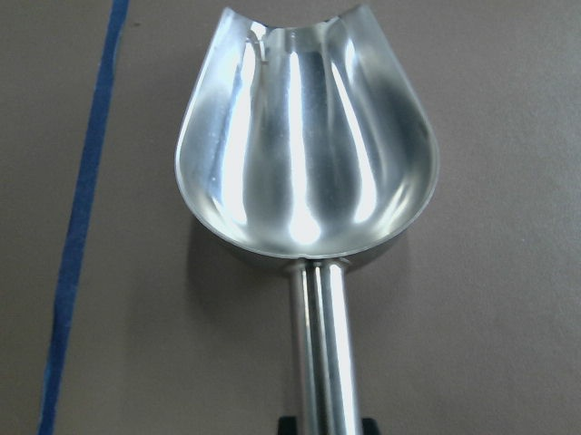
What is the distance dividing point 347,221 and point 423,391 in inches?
2.95

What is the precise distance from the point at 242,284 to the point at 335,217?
0.05 m

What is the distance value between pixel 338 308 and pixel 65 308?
0.13 meters

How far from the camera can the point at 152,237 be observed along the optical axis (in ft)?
0.64

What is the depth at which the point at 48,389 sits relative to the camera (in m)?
0.17

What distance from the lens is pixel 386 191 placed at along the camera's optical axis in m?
0.17

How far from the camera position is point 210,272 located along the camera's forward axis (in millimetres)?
188

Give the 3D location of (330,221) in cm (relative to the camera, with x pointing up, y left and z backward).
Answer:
(-0.2, -1.6, -16.6)

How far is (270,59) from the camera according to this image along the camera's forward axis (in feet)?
0.66

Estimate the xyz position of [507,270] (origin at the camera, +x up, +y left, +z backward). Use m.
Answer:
(-0.024, -0.093, -0.181)

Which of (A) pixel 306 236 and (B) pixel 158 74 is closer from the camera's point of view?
(A) pixel 306 236

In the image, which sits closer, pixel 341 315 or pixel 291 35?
pixel 341 315

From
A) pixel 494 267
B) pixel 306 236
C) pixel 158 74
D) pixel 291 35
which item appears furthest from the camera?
pixel 158 74

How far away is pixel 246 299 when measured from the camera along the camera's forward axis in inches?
7.19

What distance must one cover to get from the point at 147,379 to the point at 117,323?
0.03 metres

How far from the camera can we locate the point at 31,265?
19.3 cm

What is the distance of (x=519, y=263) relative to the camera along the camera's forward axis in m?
0.18

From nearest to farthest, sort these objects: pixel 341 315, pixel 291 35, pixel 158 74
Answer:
pixel 341 315
pixel 291 35
pixel 158 74

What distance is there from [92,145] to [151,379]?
11.8cm

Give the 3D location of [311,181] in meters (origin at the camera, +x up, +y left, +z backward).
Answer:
(0.015, -0.009, -0.177)

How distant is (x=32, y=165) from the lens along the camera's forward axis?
21.0cm

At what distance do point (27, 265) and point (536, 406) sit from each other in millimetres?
225
